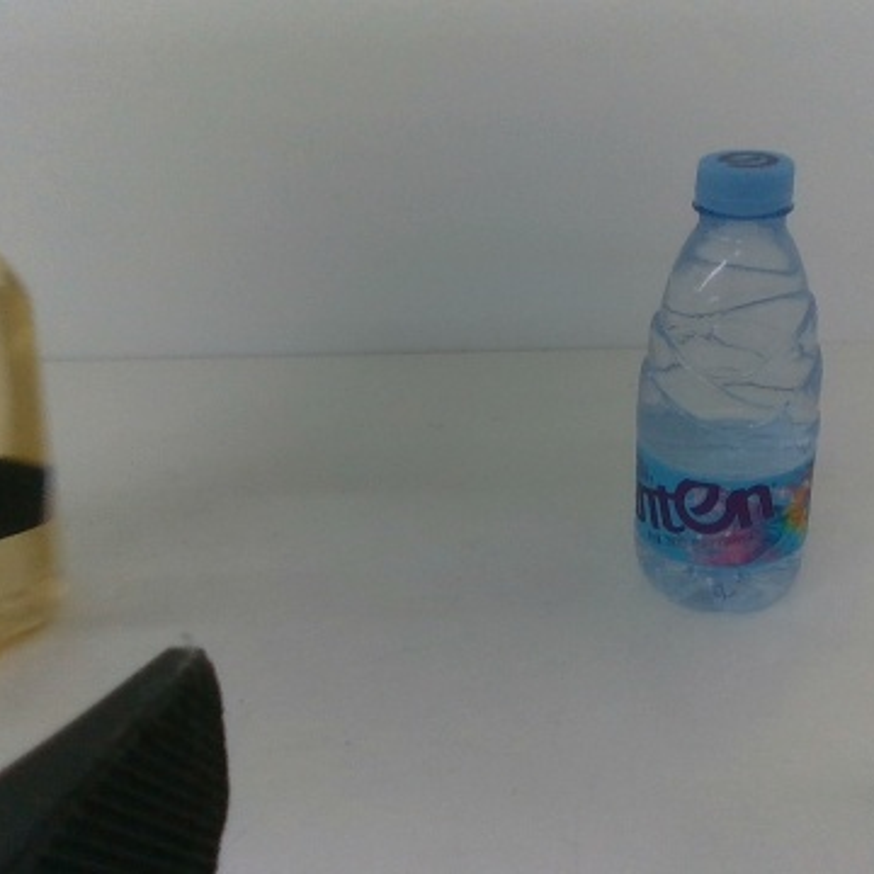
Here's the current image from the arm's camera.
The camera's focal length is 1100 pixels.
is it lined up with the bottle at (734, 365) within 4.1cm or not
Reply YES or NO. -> NO
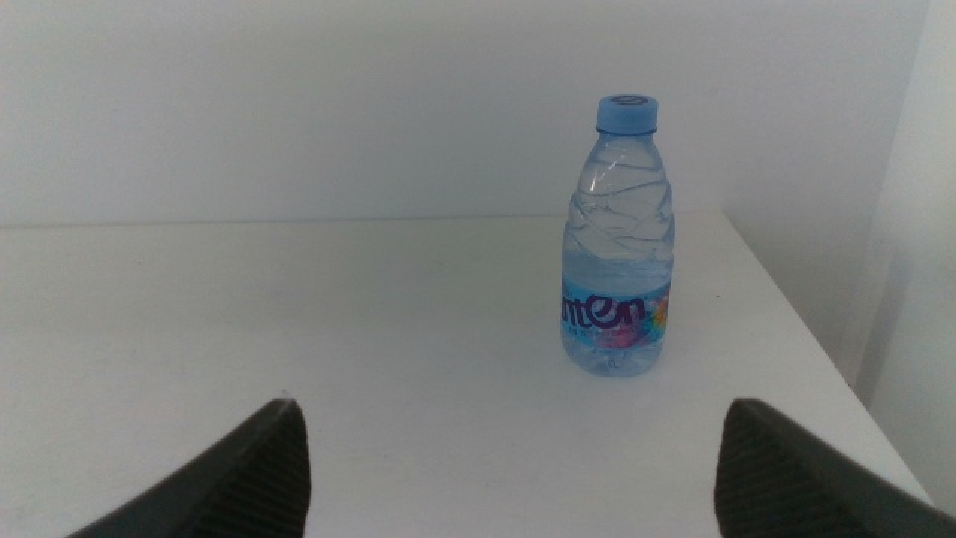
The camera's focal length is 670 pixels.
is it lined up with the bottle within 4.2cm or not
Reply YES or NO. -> NO
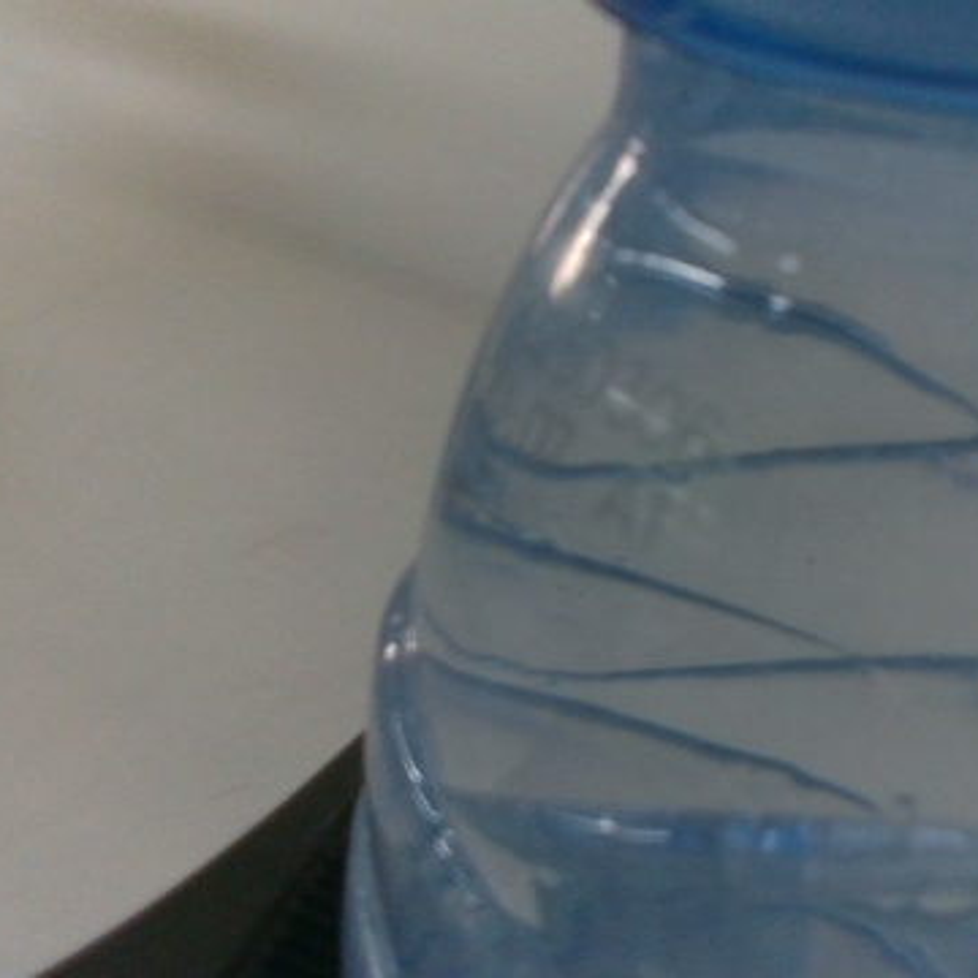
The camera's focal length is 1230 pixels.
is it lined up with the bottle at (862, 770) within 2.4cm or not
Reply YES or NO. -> NO
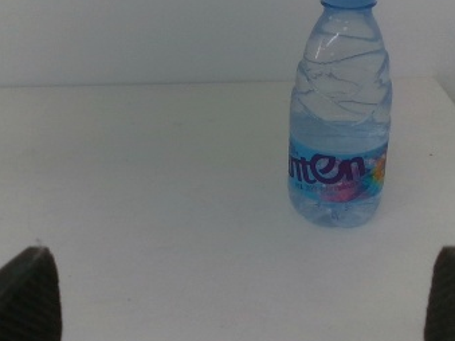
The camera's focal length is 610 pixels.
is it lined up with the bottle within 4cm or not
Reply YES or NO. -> NO
